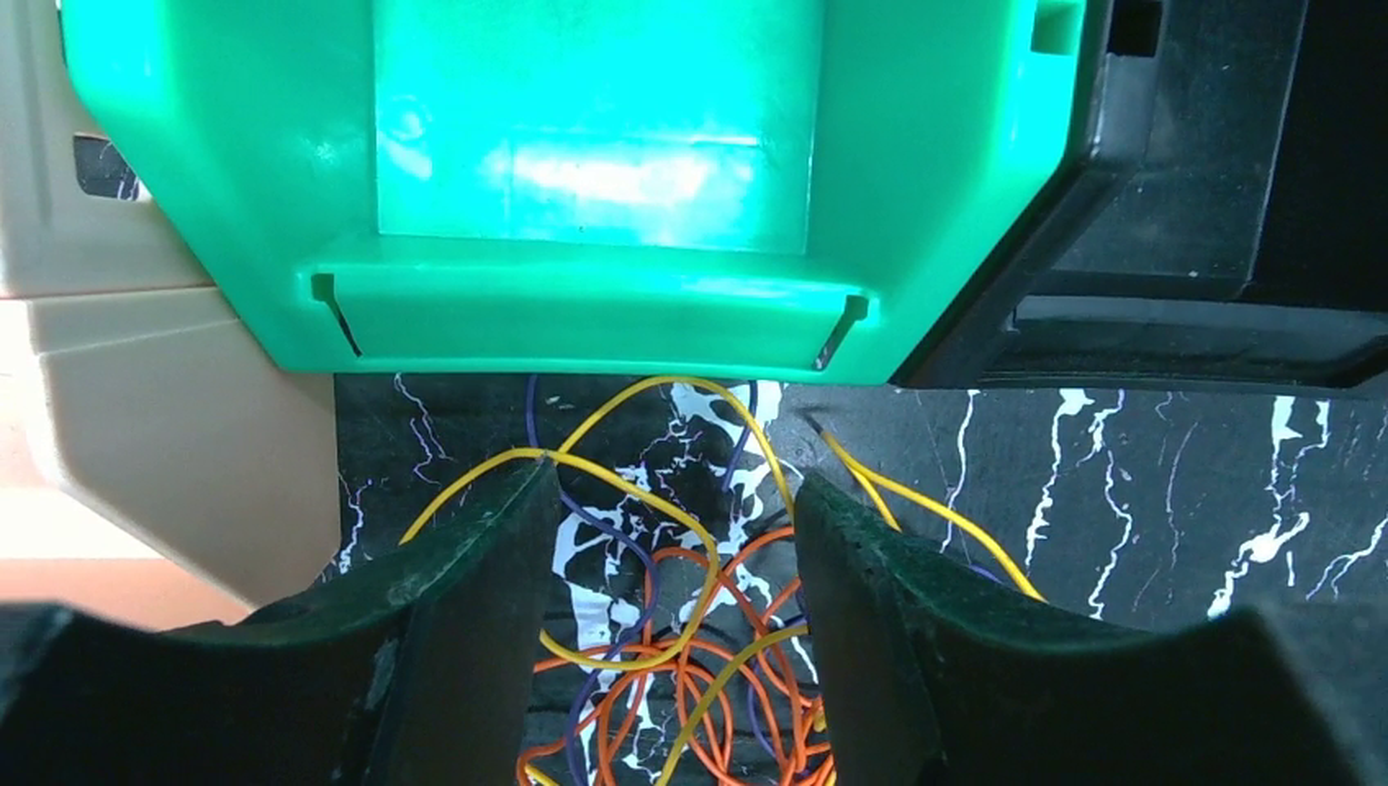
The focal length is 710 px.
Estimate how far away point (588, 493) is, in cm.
17.7
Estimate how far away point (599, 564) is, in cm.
18.1
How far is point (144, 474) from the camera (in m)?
0.094
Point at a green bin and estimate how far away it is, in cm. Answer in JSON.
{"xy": [624, 187], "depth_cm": 16.0}
